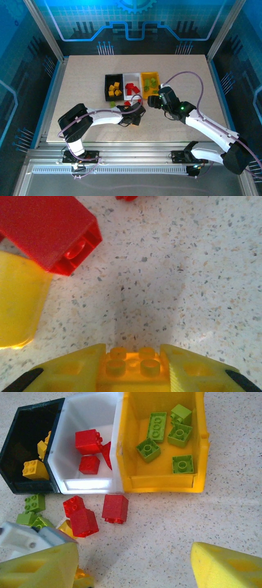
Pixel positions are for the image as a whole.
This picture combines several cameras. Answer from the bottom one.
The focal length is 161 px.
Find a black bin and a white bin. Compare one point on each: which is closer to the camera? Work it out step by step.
Black bin: at (16, 487), depth: about 32.0 cm
White bin: at (90, 485), depth: about 27.0 cm
Comparison: 27.0 < 32.0
Closer to the camera: white bin
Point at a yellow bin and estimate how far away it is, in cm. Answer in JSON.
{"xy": [163, 483], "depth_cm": 23.6}
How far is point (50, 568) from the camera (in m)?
0.064
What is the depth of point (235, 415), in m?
0.282
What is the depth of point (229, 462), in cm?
25.7
